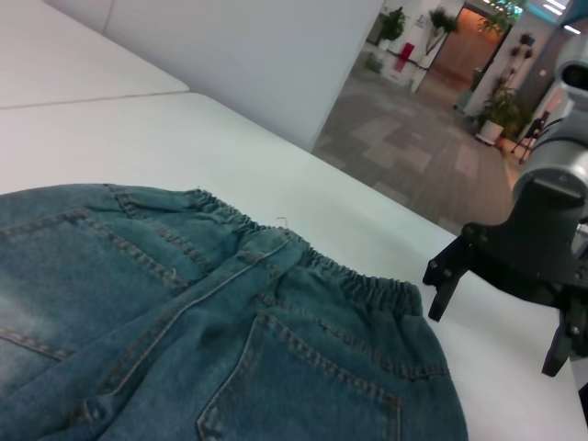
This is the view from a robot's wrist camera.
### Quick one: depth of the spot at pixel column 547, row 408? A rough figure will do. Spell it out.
Forty-six centimetres.

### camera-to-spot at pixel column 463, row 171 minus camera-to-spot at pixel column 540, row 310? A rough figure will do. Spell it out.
Three hundred sixty-two centimetres.

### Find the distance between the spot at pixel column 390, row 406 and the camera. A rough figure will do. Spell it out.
Thirty-six centimetres.

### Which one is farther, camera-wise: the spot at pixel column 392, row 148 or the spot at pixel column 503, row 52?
The spot at pixel column 503, row 52.

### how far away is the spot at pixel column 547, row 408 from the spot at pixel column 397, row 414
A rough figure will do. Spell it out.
Eighteen centimetres.

